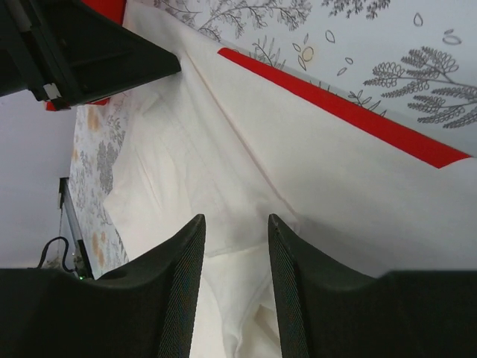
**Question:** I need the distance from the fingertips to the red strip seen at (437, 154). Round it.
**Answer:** 9 cm

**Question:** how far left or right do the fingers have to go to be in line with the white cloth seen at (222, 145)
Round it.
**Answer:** 1 cm to the left

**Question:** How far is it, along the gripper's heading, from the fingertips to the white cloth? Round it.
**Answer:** 6 cm

